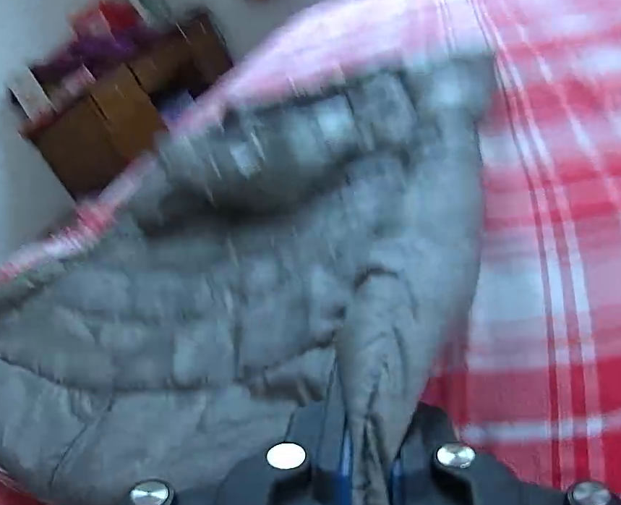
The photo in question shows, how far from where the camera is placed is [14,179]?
5.959 ft

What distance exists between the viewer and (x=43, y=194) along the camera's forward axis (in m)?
1.958

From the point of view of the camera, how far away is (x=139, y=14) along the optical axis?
2.188 meters

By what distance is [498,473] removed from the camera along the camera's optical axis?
0.225 feet

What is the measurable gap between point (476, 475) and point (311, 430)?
3.5 cm

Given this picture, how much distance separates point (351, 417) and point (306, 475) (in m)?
0.019

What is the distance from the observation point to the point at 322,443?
83mm

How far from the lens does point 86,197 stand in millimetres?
2046

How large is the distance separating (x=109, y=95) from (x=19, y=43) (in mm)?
783

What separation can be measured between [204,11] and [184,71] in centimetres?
42.2

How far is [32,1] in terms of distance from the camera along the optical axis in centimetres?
180.8

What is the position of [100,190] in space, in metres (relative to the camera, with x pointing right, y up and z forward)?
(-1.030, 0.298, 1.972)

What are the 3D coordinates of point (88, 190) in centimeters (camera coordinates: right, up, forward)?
(-111.3, 30.6, 199.8)

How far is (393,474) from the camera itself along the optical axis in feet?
0.257

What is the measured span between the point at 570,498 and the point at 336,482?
4.3 centimetres

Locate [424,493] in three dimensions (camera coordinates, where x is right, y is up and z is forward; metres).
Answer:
(0.020, -0.045, 0.072)

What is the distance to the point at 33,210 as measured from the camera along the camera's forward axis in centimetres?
190.5
